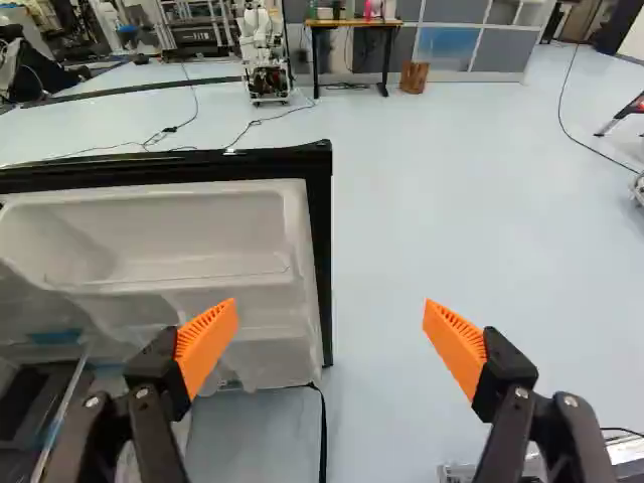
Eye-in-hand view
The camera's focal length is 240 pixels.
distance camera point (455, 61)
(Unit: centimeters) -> Approx. 324.1 cm
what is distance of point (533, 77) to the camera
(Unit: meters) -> Approx. 3.709 m
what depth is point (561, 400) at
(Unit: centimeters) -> Approx. 9.8 cm
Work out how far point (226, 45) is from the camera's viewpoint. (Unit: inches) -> Approx. 178.3 in
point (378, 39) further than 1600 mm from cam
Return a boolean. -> True
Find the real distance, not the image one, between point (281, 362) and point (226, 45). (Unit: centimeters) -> Approx. 607.5 cm
